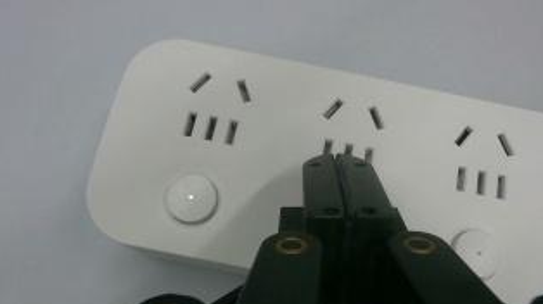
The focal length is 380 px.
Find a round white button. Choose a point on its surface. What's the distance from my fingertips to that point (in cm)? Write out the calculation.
Where the fingertips would meet: pixel (324, 189), depth ≈ 10.8 cm
Round white button: pixel (192, 199), depth ≈ 10.8 cm
Forward = object depth - fingertip depth = 10.8 - 10.8 = 0.0 cm
Right of the fingertips ≈ -3.8 cm
Down from the fingertips ≈ 0.3 cm
Straight-line distance = sqrt(forward^2 + right^2 + down^2) = sqrt(0.0^2 + (-3.8)^2 + 0.3^2) = 3.8 cm
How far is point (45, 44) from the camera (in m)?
0.151
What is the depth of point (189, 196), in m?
0.108
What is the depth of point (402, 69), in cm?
15.7
